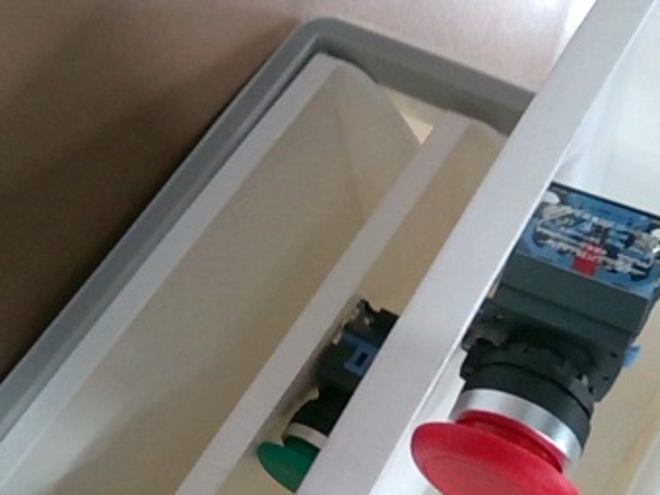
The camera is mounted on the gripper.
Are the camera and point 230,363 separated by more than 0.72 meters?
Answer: No
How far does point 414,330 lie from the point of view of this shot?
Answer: 14 centimeters
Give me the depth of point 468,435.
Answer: 16 centimeters
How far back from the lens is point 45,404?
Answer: 27 centimeters
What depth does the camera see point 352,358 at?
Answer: 29 centimeters
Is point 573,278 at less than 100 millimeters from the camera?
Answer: No
